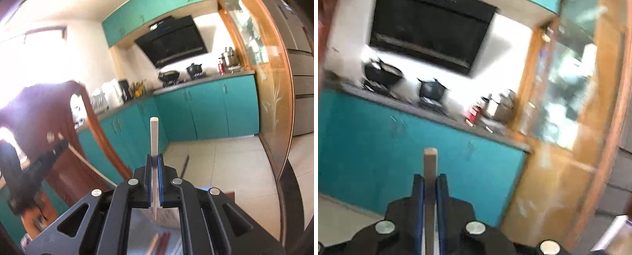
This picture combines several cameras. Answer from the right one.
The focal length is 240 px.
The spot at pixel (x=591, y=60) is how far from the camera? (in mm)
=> 1146mm.
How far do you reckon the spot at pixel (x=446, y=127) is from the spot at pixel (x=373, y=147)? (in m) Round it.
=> 0.46m.
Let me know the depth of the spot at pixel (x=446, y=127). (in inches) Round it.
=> 56in.
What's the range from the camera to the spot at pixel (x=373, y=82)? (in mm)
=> 1485mm.
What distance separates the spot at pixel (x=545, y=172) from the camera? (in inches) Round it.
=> 51in.
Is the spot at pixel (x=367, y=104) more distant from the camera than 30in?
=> Yes.
